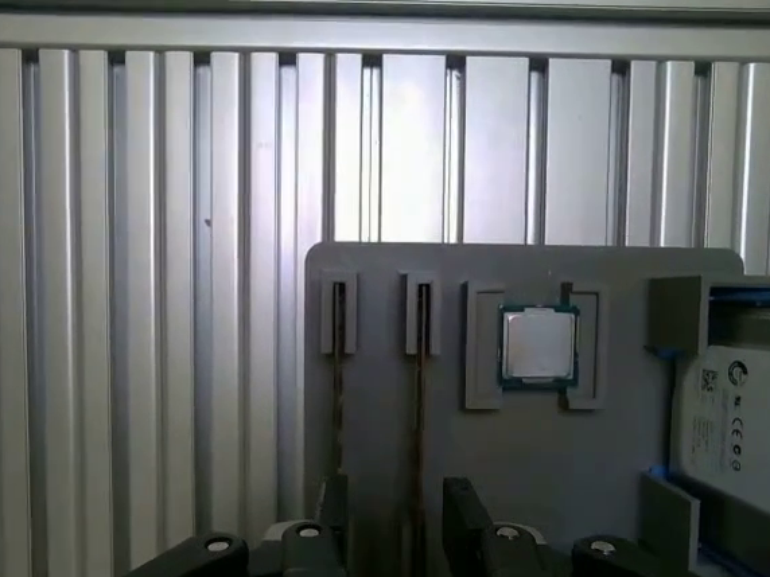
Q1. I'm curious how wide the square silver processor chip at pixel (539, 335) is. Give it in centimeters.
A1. Roughly 3.3 cm.

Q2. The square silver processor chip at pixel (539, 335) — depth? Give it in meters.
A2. Roughly 0.235 m.

